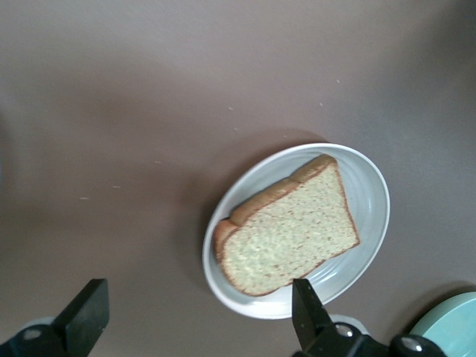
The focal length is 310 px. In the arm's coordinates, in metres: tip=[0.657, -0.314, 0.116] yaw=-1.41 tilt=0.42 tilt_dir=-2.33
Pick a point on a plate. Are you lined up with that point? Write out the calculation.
Plate: at (371, 204)
Where the gripper would land: (171, 182)
Error right in the image ≈ 0.208 m
Error up in the image ≈ -0.051 m
Image right, in the arm's axes = (cos(yaw), sin(yaw)) = (cos(-1.41), sin(-1.41)) = (0.160, -0.987)
Image up, in the arm's axes = (-sin(yaw), cos(yaw)) = (0.987, 0.160)
Move = error right · image right + error up · image up = 0.208 · (0.160, -0.987) + (-0.051) · (0.987, 0.160) = (-0.017, -0.213) m
New position = tip + move = (0.657, -0.314) + (-0.017, -0.213) = (0.640, -0.527) m
Distance to move = √((-0.017)² + (-0.213)²) = 0.214 m
Lined up (within 0.02 m)? 0.214 ≥ 0.02, so no
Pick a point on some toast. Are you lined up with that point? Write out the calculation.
Toast: at (291, 228)
Where the gripper would land: (171, 182)
Error right in the image ≈ 0.111 m
Error up in the image ≈ -0.059 m
Image right, in the arm's axes = (cos(yaw), sin(yaw)) = (cos(-1.41), sin(-1.41)) = (0.160, -0.987)
Image up, in the arm's axes = (-sin(yaw), cos(yaw)) = (0.987, 0.160)
Move = error right · image right + error up · image up = 0.111 · (0.160, -0.987) + (-0.059) · (0.987, 0.160) = (-0.040, -0.119) m
New position = tip + move = (0.657, -0.314) + (-0.040, -0.119) = (0.617, -0.433) m
Distance to move = √((-0.040)² + (-0.119)²) = 0.126 m
Lined up (within 0.02 m)? 0.126 ≥ 0.02, so no
